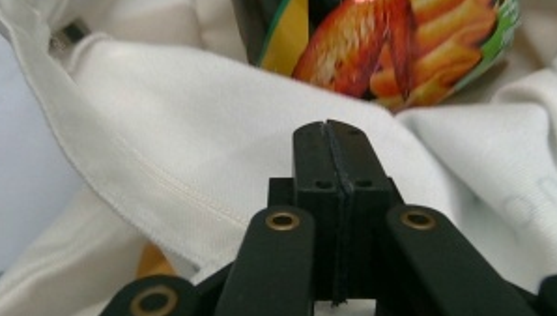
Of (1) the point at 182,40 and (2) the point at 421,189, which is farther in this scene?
(1) the point at 182,40

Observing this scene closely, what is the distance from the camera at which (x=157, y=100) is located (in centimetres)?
13.2

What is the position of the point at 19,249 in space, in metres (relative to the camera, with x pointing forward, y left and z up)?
(0.182, 0.114, -0.040)

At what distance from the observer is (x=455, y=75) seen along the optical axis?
16.4 centimetres

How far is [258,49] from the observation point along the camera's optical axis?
0.164 meters

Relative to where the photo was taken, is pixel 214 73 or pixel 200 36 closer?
pixel 214 73

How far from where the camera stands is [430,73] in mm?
160

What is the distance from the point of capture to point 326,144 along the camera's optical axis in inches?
3.66

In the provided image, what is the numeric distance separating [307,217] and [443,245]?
0.075ft

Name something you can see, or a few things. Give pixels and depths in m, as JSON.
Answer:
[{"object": "bag", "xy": [167, 143], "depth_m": 0.121}]

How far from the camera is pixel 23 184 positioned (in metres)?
0.199

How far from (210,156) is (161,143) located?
0.015 metres

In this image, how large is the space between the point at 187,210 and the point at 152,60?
0.201 ft

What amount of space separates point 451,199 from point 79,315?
13.5cm

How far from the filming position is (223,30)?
8.89 inches

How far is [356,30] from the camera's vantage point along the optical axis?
141 mm

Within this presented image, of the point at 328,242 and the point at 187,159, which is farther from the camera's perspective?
the point at 187,159

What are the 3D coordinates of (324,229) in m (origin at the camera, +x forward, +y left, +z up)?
(0.080, -0.009, -0.014)
